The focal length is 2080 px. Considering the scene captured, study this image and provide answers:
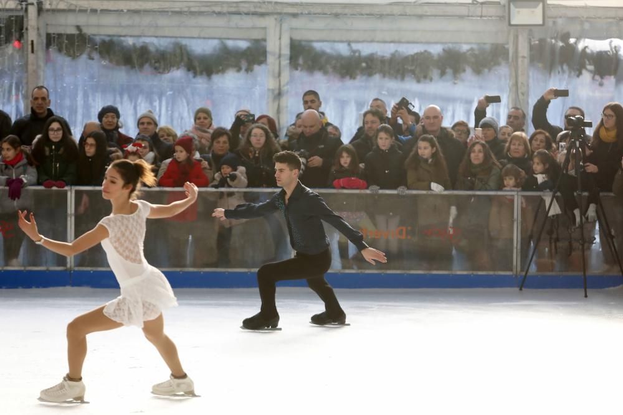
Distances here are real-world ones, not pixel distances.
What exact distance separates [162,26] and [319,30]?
6.16ft

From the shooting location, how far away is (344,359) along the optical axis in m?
11.1

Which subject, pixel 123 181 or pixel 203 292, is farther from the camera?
pixel 203 292

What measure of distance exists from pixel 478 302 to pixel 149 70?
325 inches

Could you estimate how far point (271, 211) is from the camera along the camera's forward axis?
44.0 ft

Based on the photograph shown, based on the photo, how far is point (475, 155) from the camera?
1950 centimetres

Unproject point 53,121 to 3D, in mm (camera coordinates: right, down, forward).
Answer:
(-2385, -794, 19187)

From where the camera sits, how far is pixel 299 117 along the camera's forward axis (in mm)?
20344

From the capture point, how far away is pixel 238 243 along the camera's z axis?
18859 millimetres

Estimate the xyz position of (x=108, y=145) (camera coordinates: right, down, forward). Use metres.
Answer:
(-1.94, -0.59, 19.80)

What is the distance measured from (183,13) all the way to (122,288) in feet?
53.0

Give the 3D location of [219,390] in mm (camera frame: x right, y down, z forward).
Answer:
(-408, 814, 9234)

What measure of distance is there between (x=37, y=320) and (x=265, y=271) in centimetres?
171

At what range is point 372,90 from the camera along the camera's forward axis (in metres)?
24.8

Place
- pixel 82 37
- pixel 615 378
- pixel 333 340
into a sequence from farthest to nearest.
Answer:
pixel 82 37, pixel 333 340, pixel 615 378

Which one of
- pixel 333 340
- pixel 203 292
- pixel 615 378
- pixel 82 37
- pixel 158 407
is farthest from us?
pixel 82 37

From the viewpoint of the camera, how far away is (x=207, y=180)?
19016 millimetres

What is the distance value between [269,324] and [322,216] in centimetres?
82

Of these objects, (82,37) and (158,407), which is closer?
(158,407)

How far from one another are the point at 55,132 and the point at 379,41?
678 centimetres

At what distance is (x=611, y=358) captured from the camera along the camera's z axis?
11578 mm

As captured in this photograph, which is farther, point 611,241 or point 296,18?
point 296,18

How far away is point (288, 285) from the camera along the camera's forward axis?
19484 mm
